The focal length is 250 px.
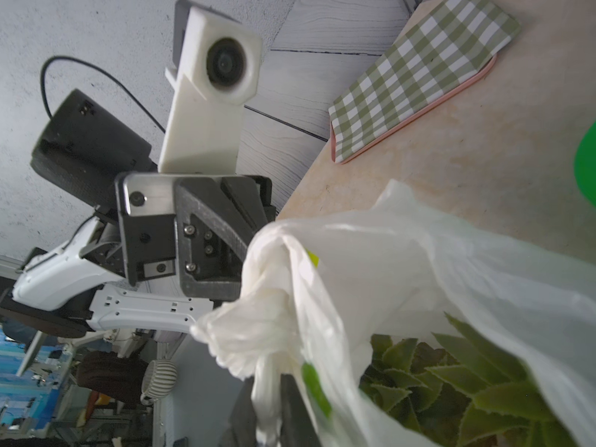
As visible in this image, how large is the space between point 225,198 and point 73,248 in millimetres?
258

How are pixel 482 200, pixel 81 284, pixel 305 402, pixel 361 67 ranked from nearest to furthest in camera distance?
1. pixel 305 402
2. pixel 81 284
3. pixel 482 200
4. pixel 361 67

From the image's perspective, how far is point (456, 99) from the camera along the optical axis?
450 millimetres

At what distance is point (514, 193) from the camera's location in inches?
13.20

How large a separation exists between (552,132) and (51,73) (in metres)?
0.79

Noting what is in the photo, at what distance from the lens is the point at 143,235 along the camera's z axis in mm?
139

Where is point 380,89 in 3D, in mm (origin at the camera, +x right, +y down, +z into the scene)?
(172, -266, 580)

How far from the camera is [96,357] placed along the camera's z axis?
128.3cm

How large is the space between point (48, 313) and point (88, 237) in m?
0.18

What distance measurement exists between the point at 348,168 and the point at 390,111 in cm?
12.4

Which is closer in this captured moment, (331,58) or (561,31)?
(561,31)

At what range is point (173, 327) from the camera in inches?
15.64

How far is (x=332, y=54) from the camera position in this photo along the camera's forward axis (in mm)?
641

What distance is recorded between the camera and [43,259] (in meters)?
0.29

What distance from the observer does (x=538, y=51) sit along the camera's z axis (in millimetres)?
394

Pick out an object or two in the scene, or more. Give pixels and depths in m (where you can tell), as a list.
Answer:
- pineapple [460,386]
- knot [251,317]: 0.079 m
- white handle strand [266,386]

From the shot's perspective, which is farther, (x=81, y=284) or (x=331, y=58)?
(x=331, y=58)

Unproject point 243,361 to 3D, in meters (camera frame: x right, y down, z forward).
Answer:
(-0.018, 0.043, 0.079)
